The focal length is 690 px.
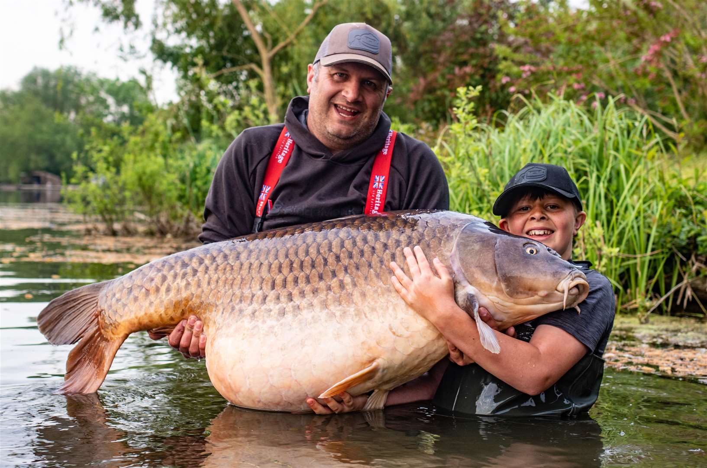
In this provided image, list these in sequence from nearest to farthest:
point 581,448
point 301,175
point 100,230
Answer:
point 581,448 < point 301,175 < point 100,230

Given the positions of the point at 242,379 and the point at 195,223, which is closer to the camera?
the point at 242,379

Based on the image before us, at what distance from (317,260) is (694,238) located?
382 cm

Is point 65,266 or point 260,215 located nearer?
point 260,215

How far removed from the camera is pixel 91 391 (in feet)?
9.50

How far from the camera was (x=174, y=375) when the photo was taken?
3.39 meters

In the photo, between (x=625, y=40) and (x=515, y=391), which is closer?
(x=515, y=391)

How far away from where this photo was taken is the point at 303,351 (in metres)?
2.62

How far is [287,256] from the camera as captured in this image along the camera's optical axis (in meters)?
2.70

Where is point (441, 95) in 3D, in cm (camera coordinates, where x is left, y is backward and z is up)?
(-225, -1766, 353)

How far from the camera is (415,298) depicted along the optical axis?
2490mm

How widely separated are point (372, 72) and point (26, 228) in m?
11.3

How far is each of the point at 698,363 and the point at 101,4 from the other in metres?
17.0

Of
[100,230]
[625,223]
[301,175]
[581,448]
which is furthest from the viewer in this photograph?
[100,230]

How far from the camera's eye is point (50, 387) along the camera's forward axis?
3072mm

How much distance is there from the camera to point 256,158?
3523 millimetres

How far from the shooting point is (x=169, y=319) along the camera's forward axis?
2.83 m

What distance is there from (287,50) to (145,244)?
1133cm

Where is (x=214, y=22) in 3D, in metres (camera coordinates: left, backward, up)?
(3.93, -19.59, 6.00)

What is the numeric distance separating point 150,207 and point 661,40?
27.1 feet

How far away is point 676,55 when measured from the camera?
10797 mm

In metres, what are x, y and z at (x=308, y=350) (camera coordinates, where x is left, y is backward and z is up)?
(0.17, -2.61, -0.44)

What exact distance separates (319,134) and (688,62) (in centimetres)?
896
